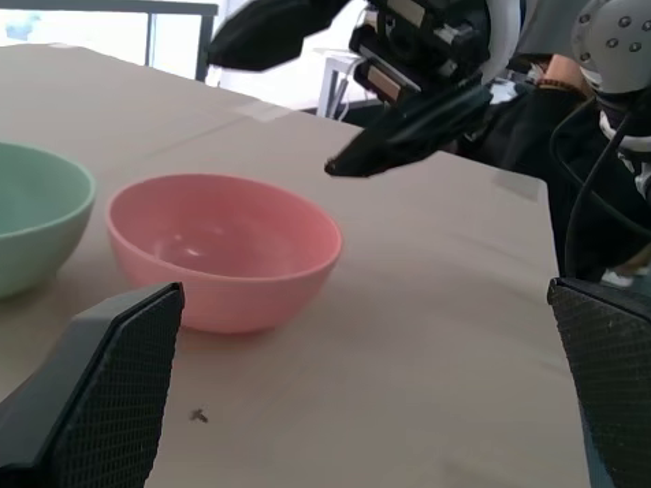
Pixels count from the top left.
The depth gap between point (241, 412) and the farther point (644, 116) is 6 centimeters.
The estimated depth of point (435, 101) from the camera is 25 centimeters.
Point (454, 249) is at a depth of 48 centimeters.
